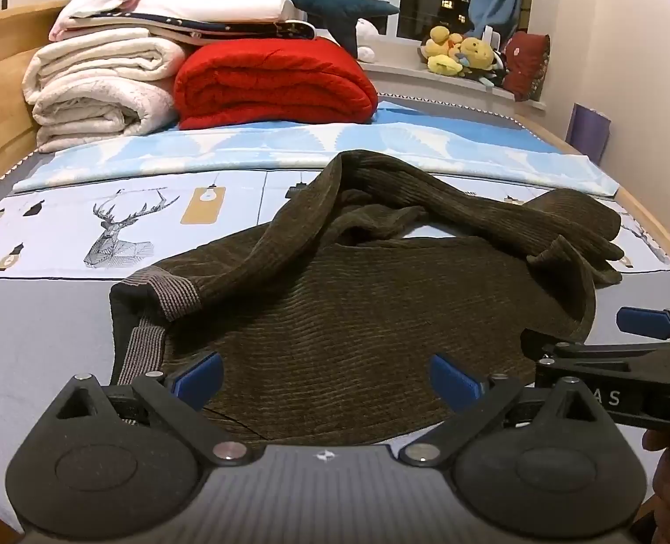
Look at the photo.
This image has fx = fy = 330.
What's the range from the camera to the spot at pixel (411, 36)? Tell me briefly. Looks like 179.4 cm.
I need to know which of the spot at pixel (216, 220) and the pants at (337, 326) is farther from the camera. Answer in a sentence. The spot at pixel (216, 220) is further.
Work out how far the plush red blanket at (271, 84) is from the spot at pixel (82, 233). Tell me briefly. 60.6 cm
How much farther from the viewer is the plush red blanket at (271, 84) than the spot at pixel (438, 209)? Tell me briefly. Roughly 25.7 cm farther from the camera.
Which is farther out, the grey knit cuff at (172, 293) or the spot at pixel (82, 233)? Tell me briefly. Looks like the spot at pixel (82, 233).
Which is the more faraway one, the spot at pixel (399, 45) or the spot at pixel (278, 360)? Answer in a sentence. The spot at pixel (399, 45) is farther.
